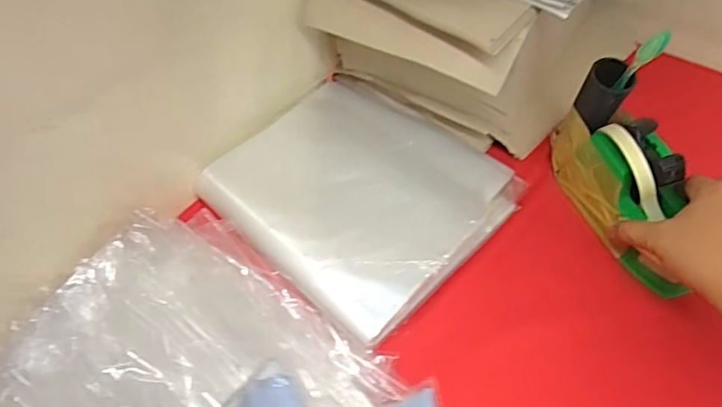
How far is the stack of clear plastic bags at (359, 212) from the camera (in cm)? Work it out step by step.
Edge pixels: (275, 120), (446, 278)
True span ~ 22.8 cm
Span in pixels = sqrt((446 - 275)**2 + (278 - 120)**2) = 233 px
Focal length ~ 550 px
Distance = focal length * true span / span in pixels = 550 * 22.8 / 233 = 53.8 cm
